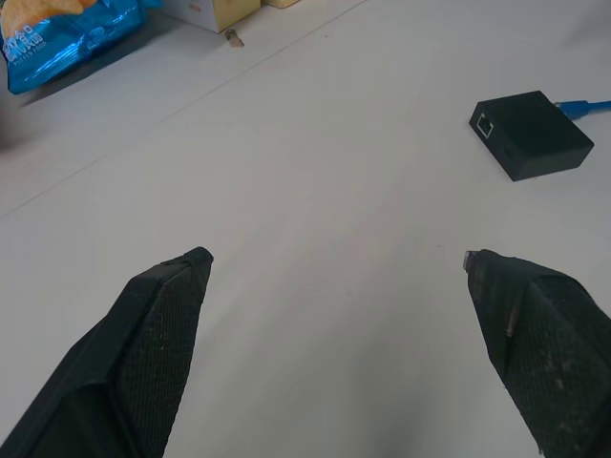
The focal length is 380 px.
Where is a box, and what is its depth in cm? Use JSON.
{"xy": [532, 133], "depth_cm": 21.6}
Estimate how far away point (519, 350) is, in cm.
7.5
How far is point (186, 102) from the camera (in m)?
0.284
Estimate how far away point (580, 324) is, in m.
0.062
